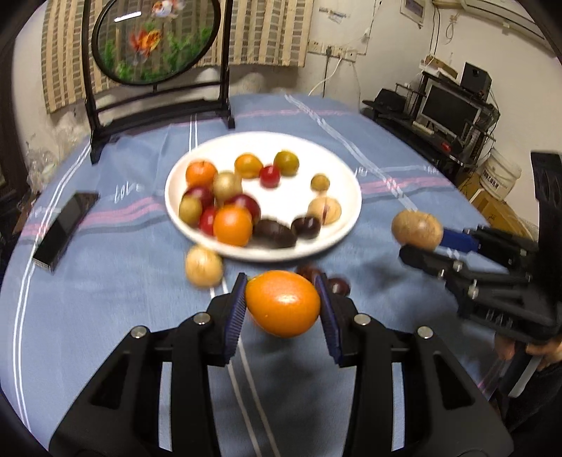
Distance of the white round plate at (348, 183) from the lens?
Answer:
Somewhere near 293 mm.
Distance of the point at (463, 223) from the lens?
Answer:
Somewhere near 300 mm.
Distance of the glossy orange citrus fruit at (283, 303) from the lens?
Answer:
Somewhere near 91 mm.
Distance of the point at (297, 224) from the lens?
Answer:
Somewhere near 224 mm.
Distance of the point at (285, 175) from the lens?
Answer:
Somewhere near 315 mm.
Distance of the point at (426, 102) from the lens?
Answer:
Somewhere near 1112 mm.
